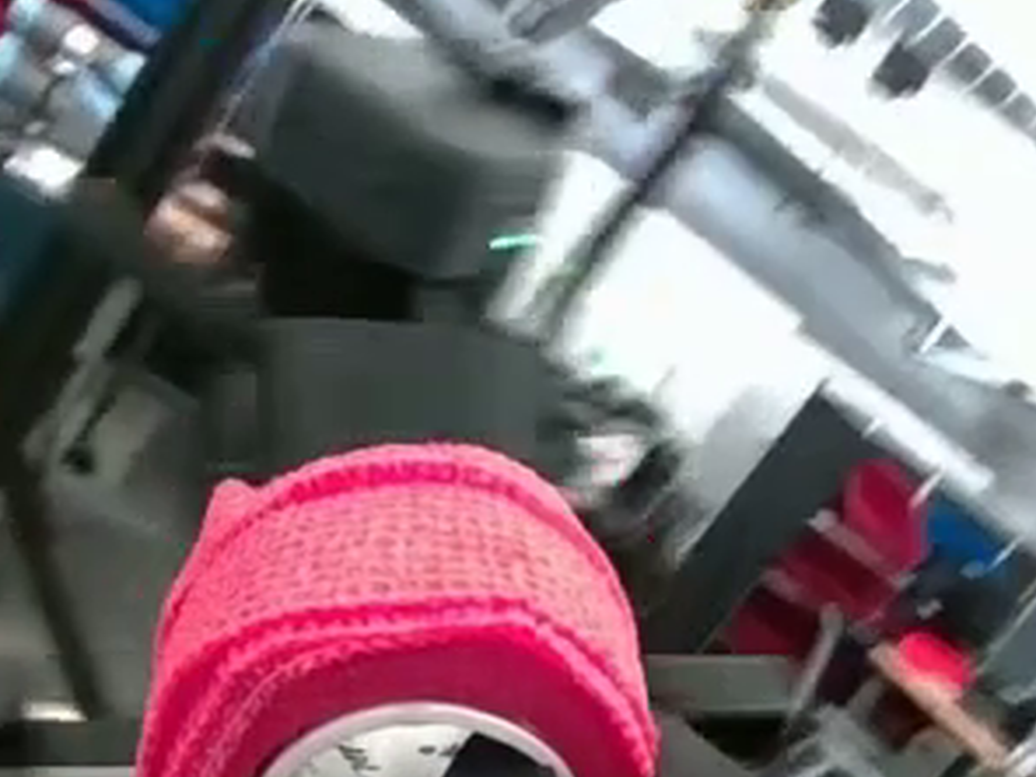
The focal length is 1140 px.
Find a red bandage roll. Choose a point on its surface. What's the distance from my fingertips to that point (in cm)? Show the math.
Where the fingertips would meet: at (595, 755), depth ≈ 10.9 cm
Red bandage roll: at (397, 614), depth ≈ 9.2 cm
Forward = object depth − fingertip depth = 9.2 − 10.9 = -1.7 cm
Right of the fingertips ≈ -1.8 cm
Down from the fingertips ≈ -1.4 cm
Total distance = √(forward² + right² + down²) = √((-1.7)² + (-1.8)² + (-1.4)²) = 2.8 cm
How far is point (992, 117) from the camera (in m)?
4.08
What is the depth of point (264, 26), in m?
0.56
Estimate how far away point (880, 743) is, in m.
4.27
